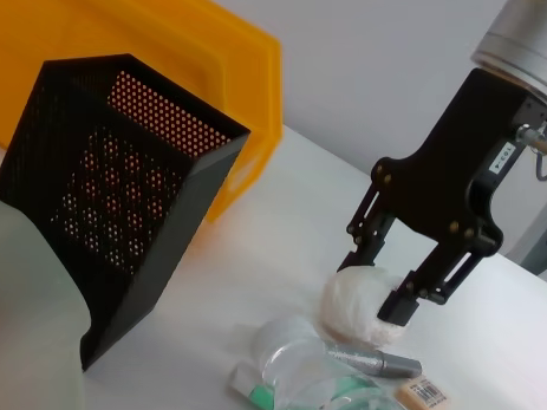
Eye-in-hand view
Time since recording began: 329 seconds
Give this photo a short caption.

Robot gripper above a cluttered white table

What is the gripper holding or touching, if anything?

The gripper's fingers are at a round, crumpled white object.

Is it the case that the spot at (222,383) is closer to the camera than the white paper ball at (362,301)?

yes

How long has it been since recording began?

It has been 329 seconds since recording began.

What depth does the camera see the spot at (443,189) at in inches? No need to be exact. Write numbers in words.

sixteen inches

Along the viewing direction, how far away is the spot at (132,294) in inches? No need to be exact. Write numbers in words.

twelve inches

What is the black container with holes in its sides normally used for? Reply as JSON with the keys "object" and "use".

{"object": "black container with holes", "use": "holding and organizing small items"}

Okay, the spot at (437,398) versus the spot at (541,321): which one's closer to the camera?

the spot at (437,398)

